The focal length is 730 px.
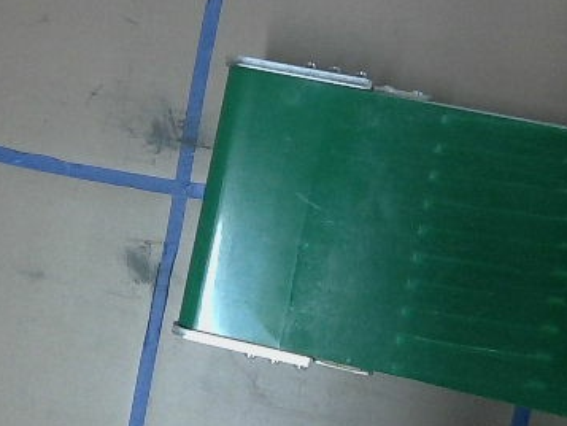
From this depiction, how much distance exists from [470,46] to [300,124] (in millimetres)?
133

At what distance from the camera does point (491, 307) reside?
39.3cm

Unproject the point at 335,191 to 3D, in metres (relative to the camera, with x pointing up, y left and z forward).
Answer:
(0.012, -0.028, 0.401)

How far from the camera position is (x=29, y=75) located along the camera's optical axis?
48.9cm

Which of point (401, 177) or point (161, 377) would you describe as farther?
point (161, 377)

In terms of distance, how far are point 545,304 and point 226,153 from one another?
0.188 meters

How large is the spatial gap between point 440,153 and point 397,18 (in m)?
0.114

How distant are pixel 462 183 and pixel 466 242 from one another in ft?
0.103

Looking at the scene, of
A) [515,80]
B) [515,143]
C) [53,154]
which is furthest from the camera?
[53,154]

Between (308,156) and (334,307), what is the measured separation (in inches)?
3.28

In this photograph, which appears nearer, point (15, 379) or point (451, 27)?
point (451, 27)

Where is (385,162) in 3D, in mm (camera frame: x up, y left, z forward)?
(27, -55, 398)

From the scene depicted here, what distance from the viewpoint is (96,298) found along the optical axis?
0.487 m

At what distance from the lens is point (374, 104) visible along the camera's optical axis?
0.398 metres

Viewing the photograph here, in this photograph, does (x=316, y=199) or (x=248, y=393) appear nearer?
(x=316, y=199)

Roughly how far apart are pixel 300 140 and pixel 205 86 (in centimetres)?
10.5

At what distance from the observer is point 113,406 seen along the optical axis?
487 mm

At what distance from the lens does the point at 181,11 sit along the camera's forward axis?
0.478 meters

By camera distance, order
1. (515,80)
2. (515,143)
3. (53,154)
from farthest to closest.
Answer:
(53,154) → (515,80) → (515,143)

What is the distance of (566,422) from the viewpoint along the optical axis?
18.08 inches

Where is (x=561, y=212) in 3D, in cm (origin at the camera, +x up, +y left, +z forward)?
(0.0, -14.5, 39.1)

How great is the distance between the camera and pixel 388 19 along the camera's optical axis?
1.527ft

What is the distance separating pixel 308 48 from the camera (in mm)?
471
